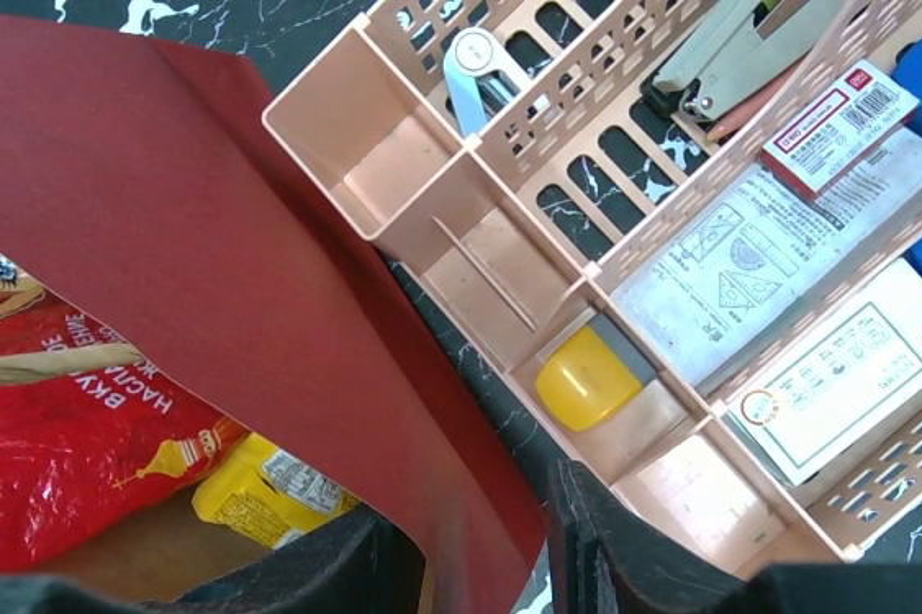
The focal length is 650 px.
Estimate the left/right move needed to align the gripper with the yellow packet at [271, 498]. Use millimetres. left by 110 millimetres
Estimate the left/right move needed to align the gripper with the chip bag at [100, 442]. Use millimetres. left by 152 millimetres
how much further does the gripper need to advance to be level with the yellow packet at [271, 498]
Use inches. 3.0 inches
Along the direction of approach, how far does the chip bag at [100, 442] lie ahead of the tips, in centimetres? 6.2 centimetres
